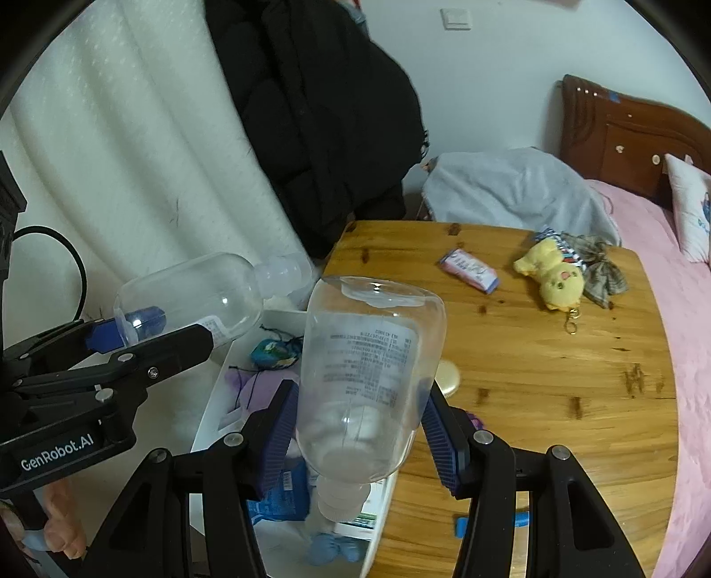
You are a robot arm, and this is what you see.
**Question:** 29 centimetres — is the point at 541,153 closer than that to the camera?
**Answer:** Nope

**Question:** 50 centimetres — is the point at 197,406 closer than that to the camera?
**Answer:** Yep

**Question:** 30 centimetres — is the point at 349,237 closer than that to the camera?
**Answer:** Nope

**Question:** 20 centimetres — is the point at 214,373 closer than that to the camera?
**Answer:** Nope

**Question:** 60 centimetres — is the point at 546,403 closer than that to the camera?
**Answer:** Yep

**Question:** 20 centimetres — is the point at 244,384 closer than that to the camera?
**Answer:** Nope

